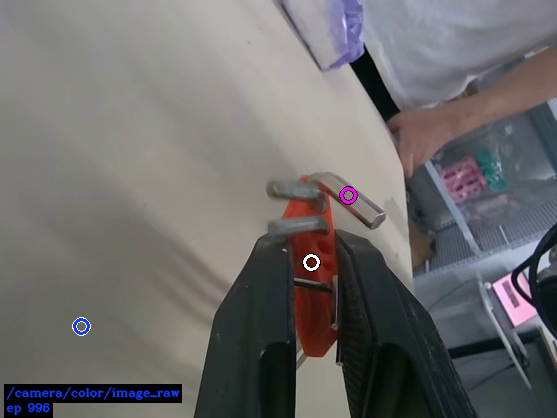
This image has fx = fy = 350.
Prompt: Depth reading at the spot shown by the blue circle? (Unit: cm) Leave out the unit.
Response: 8.6

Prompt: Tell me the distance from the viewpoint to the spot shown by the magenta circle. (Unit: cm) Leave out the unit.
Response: 10.7

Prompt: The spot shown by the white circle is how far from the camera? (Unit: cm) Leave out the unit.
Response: 9.5

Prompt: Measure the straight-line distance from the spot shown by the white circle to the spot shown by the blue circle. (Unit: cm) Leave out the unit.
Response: 6.1

